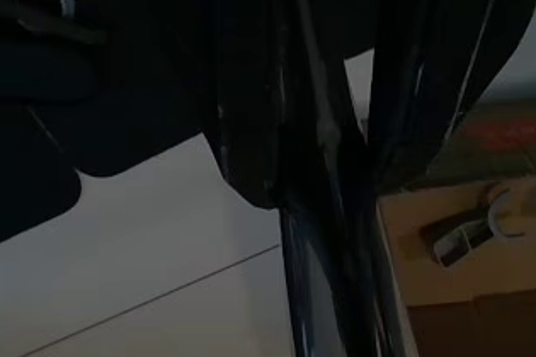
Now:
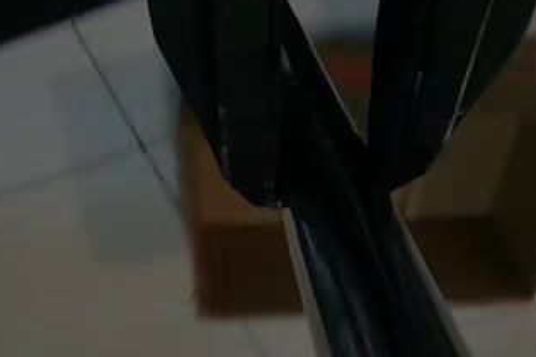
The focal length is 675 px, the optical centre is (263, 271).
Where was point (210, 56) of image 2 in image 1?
on the gripper
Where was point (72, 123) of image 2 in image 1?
[240, 215]
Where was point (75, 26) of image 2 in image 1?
hidden
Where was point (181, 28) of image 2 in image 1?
on the gripper
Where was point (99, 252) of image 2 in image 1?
[266, 347]
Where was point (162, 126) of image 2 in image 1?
hidden
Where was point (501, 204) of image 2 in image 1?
out of view
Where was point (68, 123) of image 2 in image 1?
[237, 215]
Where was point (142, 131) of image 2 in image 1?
hidden
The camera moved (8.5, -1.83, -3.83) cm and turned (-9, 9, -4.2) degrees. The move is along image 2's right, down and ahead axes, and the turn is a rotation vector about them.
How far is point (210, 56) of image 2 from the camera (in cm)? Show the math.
Same point in image 1: it moves with the camera, so can't triangulate
Estimated depth ≈ 7.2 cm
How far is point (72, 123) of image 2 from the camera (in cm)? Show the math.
Same point in image 1: (240, 215)
Lens distortion: small
With the camera's turn undone = (240, 215) rotated by (9, -9, 4.2) degrees = (139, 98)
Parallax in x = 139 - 72 = 67 px
Pixels from centre = 139 - 263 = -124 px
Depth = (focal length · move right - pixels from centre · move ahead) / parallax = (675 · 8.5 - (-124) · (-3.83)) / 67 = (5737.5 - 474.92) / 67 = 5262.58 / 67 = 78.5 cm
